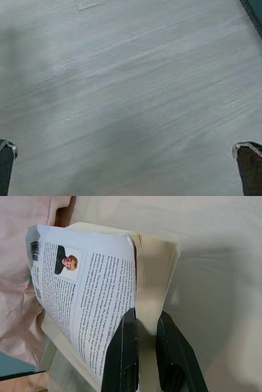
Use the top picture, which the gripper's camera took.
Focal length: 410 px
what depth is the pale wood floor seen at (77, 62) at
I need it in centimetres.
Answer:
It's about 59.9 centimetres away.
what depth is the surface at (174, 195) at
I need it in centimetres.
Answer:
It's about 54.4 centimetres away.
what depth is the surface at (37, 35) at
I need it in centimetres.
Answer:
It's about 60.9 centimetres away.
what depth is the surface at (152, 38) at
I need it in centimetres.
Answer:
It's about 62.5 centimetres away.
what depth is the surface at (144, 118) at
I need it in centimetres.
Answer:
It's about 58.0 centimetres away.
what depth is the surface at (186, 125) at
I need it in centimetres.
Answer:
It's about 58.2 centimetres away.
